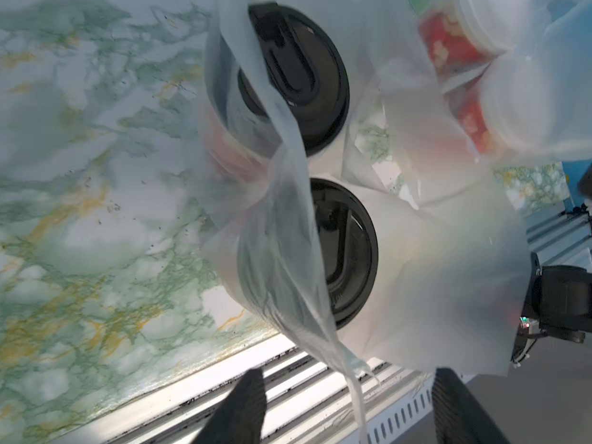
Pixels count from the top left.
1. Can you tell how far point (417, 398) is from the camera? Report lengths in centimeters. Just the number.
43.0
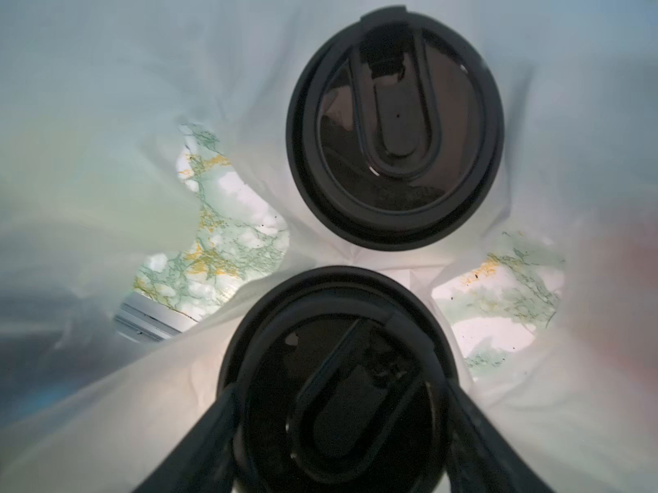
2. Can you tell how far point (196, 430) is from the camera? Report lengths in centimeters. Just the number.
7.1
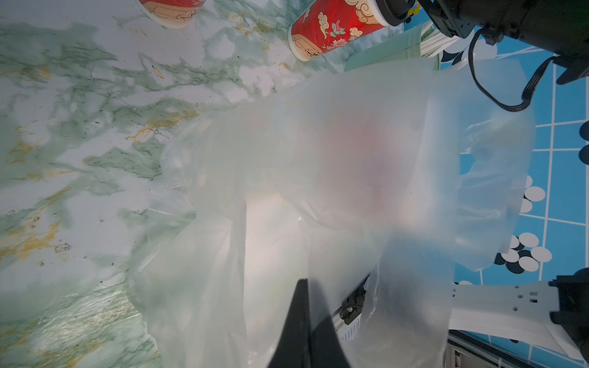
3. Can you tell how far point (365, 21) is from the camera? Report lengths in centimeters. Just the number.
24.4
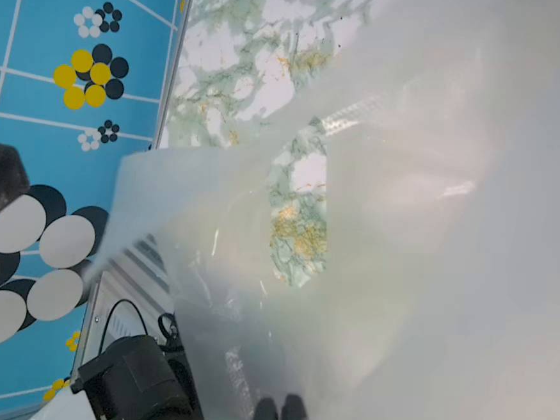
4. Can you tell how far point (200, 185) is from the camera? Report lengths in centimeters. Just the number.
50.5
